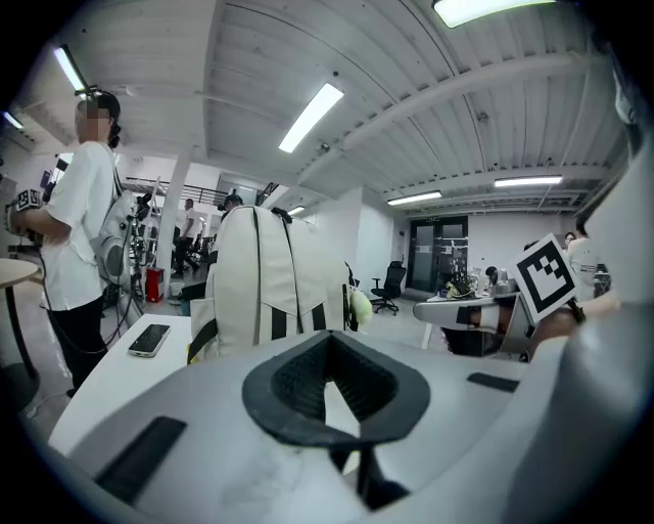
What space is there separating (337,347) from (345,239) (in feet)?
12.199

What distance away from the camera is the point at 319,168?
8.909ft

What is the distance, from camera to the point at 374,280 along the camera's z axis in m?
3.869

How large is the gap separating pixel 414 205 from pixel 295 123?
3985 mm

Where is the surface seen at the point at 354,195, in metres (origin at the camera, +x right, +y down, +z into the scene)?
(0.621, -1.553, 3.651)

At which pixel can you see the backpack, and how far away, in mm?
[270, 282], 254 mm

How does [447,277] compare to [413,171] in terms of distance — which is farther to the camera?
[413,171]

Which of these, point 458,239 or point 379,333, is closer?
point 379,333

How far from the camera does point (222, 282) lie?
0.227 m

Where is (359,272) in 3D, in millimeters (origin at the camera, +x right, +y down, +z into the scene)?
(705, 329, 3557)

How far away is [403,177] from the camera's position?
115.41 inches

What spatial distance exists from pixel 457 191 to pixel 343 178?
2764 millimetres

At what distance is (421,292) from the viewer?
453.6 cm

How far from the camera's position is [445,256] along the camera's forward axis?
423.6 cm

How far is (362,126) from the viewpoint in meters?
1.673

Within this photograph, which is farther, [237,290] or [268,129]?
[268,129]

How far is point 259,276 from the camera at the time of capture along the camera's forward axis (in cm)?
25.3

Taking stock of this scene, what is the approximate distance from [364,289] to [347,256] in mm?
902
